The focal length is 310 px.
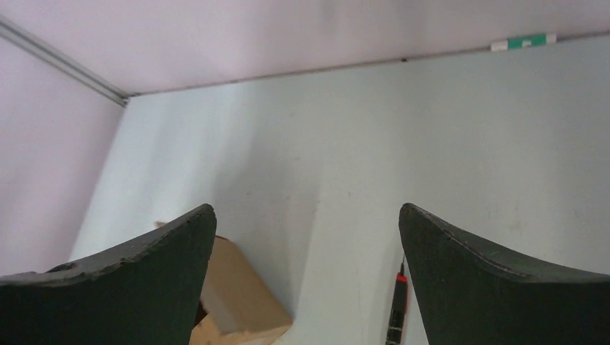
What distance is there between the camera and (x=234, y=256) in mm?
486

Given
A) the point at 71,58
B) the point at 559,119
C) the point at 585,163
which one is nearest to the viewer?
the point at 585,163

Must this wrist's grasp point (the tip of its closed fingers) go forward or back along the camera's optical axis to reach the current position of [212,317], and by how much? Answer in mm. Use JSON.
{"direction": "forward", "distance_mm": 188}

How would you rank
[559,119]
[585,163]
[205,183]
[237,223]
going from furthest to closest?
[205,183], [237,223], [559,119], [585,163]

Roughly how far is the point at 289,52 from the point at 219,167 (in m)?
0.26

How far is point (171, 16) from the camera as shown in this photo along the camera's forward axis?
522mm

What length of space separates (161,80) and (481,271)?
0.79 m

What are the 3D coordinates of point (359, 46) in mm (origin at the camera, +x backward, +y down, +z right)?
(-521, -214, 87)

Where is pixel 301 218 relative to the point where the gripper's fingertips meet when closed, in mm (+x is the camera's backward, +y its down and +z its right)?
(-351, 55, -10)

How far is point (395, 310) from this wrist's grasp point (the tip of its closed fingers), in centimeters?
30.1

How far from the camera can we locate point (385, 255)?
1.414 feet

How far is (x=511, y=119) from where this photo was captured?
428 mm

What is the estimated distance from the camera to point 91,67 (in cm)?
73.0

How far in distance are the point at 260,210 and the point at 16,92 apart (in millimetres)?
598

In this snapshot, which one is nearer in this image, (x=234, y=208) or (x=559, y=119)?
(x=559, y=119)

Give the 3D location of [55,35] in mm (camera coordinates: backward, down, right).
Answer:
(-631, -283, -519)

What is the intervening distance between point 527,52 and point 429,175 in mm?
235

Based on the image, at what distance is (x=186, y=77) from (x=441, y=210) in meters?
0.60

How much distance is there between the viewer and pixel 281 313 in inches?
17.34

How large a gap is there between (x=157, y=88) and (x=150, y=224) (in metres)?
0.35

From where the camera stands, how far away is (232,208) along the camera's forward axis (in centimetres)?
55.9

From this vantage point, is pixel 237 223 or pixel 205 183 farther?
pixel 205 183

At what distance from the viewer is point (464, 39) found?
469mm

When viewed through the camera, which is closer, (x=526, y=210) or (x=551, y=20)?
(x=526, y=210)

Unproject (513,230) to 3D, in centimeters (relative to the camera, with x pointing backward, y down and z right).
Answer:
(-38.2, 7.2, 25.6)

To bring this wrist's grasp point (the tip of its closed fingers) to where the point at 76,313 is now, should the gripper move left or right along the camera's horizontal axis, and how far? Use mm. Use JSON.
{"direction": "left", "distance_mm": 46}

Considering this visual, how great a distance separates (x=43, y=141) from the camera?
2.275ft
